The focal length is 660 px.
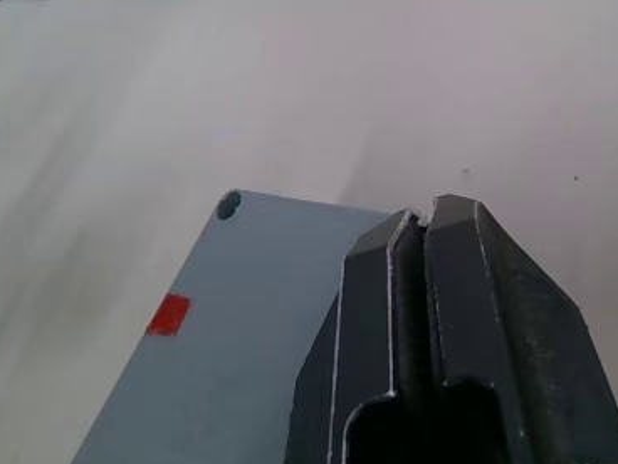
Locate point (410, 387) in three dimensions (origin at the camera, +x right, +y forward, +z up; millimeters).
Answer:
(10, 65, -15)

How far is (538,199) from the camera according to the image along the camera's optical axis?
0.524 ft

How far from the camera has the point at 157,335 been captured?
0.14m

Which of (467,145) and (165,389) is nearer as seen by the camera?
(165,389)

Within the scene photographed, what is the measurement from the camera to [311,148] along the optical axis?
0.723 ft

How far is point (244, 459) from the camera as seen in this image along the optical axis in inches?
4.29

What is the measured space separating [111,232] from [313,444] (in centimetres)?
23.7

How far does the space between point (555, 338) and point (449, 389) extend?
13 mm

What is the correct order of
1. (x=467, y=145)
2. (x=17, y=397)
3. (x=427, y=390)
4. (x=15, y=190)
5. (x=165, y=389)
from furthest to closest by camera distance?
(x=15, y=190) > (x=17, y=397) > (x=467, y=145) > (x=165, y=389) > (x=427, y=390)

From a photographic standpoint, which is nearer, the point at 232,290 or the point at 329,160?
the point at 232,290

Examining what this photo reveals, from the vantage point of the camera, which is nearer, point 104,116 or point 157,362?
point 157,362

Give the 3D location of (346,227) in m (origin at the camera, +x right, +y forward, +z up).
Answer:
(0.008, 0.127, 0.001)

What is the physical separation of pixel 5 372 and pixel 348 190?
0.553ft

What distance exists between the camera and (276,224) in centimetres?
13.8

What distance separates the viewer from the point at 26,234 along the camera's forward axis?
33.6cm

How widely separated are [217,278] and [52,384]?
0.15 metres

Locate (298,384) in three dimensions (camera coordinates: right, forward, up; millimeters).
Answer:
(-1, 75, -17)

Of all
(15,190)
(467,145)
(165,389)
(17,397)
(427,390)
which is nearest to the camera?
(427,390)

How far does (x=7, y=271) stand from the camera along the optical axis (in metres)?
0.32

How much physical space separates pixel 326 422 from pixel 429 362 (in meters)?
0.01

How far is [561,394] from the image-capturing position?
0.195 ft

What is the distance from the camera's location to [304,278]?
0.412 feet
